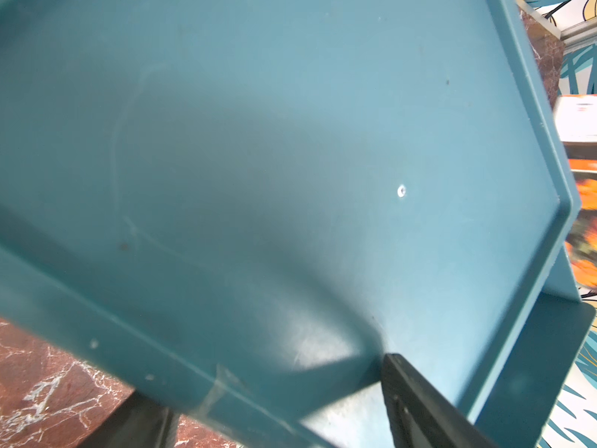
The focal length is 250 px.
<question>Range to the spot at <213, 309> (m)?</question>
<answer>0.070 metres</answer>
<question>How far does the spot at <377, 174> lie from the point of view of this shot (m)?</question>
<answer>0.090 metres</answer>
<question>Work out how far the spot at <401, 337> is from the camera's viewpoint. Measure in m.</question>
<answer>0.106 metres</answer>
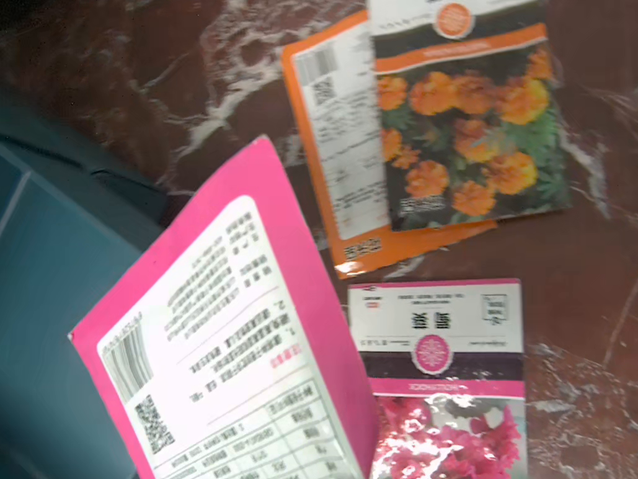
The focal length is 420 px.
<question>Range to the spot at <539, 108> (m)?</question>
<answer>0.264 metres</answer>
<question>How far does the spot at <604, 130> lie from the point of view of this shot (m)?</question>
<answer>0.250 metres</answer>
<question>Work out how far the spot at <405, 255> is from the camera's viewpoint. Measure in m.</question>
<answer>0.286 metres</answer>
